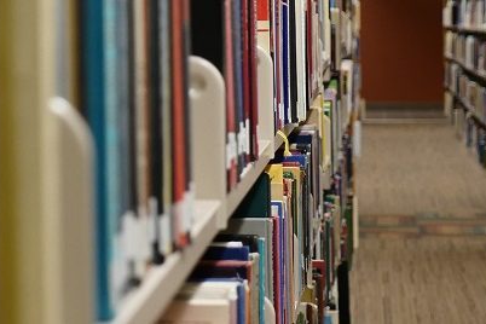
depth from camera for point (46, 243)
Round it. 324 cm
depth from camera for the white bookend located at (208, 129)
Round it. 354 cm
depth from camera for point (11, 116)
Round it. 323 cm
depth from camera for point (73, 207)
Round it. 328 cm
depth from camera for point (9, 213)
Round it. 324 cm
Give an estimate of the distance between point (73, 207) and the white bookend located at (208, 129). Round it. 36 cm
